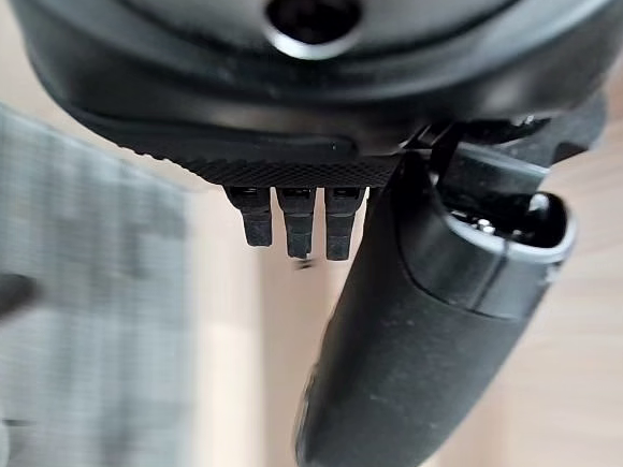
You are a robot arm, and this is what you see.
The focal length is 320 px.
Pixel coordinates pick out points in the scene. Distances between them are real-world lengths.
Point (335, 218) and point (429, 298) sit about 3.5 inches from each other.
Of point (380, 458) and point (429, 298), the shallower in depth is point (429, 298).
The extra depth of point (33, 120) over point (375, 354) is 17.0 inches.
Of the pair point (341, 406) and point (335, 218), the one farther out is point (335, 218).
